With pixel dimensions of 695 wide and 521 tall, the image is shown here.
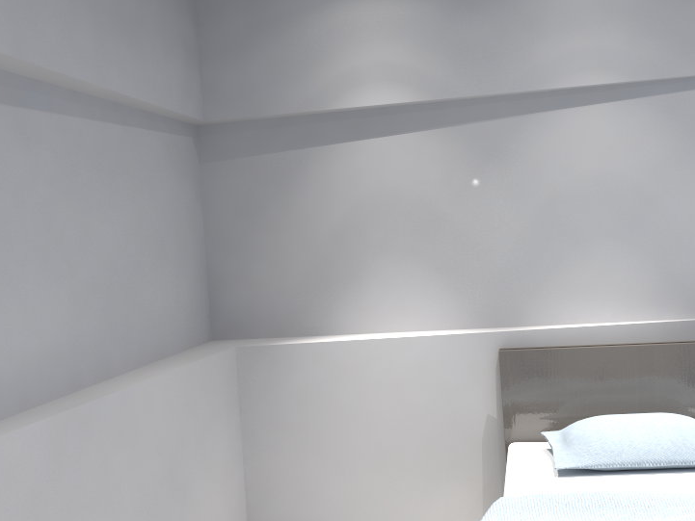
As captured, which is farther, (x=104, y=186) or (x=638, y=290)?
(x=638, y=290)

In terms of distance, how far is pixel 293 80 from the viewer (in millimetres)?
4123

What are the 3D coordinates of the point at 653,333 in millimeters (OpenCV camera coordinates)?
(1384, 331, 3868)

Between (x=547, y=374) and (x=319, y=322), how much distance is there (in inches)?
44.8

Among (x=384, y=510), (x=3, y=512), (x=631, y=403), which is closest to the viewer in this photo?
(x=3, y=512)

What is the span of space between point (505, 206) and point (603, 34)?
904 mm

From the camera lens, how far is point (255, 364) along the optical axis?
13.3 ft

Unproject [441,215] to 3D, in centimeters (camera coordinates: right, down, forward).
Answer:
(45, -22, 410)

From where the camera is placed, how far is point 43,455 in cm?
261

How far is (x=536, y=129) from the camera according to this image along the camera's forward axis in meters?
3.99

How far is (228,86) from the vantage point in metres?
4.18

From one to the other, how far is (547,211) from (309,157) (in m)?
1.18

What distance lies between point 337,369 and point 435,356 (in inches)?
18.0

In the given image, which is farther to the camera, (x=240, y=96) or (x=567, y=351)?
(x=240, y=96)

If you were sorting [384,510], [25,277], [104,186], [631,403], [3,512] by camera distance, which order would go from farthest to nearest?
[384,510] → [631,403] → [104,186] → [25,277] → [3,512]

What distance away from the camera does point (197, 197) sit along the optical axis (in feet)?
14.1

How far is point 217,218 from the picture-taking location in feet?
14.2

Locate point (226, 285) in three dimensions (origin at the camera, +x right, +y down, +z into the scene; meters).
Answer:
(-0.61, 0.13, 4.35)

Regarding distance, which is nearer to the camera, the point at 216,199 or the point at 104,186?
the point at 104,186

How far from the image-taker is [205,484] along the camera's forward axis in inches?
145

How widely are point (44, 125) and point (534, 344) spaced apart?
2296 mm

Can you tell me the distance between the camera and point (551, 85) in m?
3.90

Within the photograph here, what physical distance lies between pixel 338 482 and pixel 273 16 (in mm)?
2251
